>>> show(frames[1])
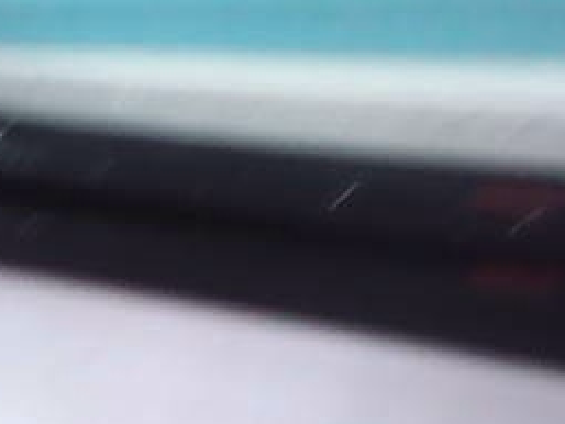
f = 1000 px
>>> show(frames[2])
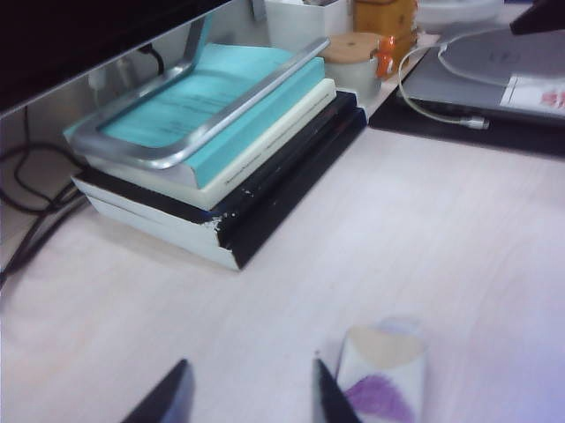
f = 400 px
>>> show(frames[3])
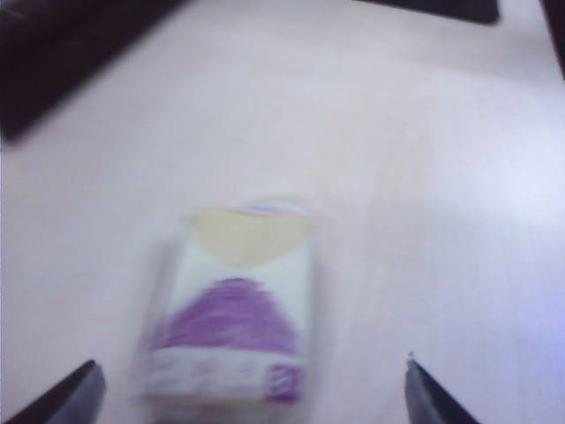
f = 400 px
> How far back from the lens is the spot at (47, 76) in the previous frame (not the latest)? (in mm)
282 mm.
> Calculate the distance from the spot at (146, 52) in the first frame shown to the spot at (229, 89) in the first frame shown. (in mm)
30 mm.
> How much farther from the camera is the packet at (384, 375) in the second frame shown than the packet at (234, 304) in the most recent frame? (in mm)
113 mm.
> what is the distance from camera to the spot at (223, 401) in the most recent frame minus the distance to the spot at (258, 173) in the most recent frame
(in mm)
-103 mm.
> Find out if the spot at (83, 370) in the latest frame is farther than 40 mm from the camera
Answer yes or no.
Yes.
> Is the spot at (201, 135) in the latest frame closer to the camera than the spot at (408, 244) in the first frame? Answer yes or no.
Yes.
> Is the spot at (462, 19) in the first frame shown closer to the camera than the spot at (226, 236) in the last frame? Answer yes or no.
No.
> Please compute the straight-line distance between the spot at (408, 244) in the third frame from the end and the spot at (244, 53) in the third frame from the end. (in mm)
73 mm.
